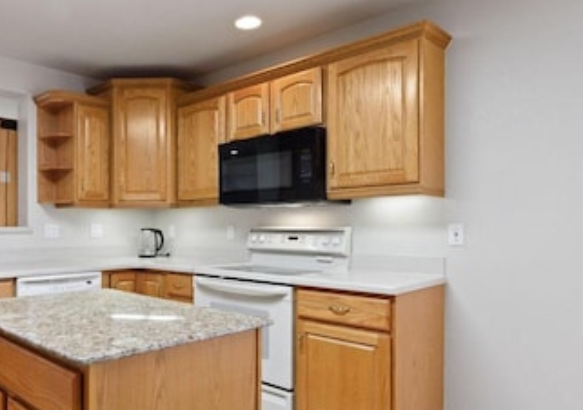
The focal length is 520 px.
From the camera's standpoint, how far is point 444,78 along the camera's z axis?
2998mm

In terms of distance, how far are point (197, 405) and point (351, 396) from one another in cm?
137

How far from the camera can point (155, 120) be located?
3795 millimetres

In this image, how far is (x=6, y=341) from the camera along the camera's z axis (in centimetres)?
134

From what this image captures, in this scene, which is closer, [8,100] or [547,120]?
[547,120]

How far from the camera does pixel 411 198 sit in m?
3.06

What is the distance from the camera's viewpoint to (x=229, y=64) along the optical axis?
12.9 ft

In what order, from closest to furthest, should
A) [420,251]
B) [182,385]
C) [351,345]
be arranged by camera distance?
[182,385] < [351,345] < [420,251]

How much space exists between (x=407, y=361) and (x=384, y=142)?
1090 mm

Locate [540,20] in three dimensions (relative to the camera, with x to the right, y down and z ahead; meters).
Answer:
(1.08, -0.81, 2.77)

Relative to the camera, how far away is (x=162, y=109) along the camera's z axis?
3809mm

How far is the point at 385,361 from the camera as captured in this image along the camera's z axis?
2442 millimetres

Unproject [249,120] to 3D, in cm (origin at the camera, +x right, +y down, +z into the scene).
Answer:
(-29, -53, 342)

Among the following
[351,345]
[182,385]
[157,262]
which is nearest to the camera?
[182,385]

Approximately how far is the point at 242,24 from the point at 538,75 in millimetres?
1533

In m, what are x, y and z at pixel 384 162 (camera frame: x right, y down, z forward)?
(0.44, -0.20, 2.85)

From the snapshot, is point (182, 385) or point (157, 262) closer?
point (182, 385)

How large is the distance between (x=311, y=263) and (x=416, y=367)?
95cm

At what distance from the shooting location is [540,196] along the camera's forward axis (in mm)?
2707

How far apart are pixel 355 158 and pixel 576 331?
1273 mm

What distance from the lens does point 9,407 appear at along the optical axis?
1.30 metres

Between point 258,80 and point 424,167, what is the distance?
1206 mm

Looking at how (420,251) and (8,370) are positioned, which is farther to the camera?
(420,251)
